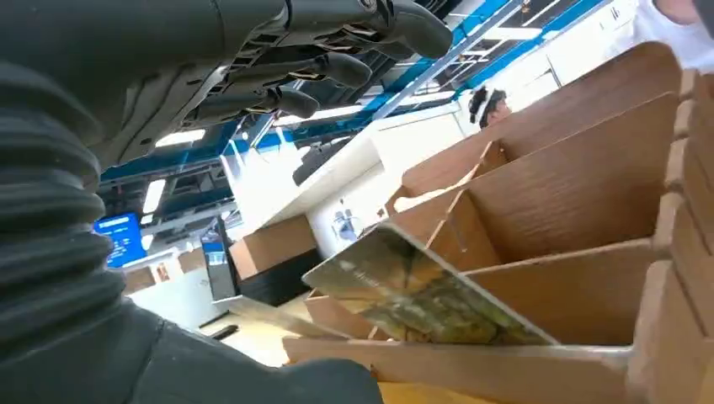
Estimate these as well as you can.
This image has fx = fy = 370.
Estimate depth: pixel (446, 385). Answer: about 12 cm
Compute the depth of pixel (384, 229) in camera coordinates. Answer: about 9 cm
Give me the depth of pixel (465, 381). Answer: about 11 cm
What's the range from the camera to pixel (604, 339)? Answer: about 11 cm
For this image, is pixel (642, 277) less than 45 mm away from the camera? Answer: no
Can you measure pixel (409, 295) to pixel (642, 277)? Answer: about 6 cm
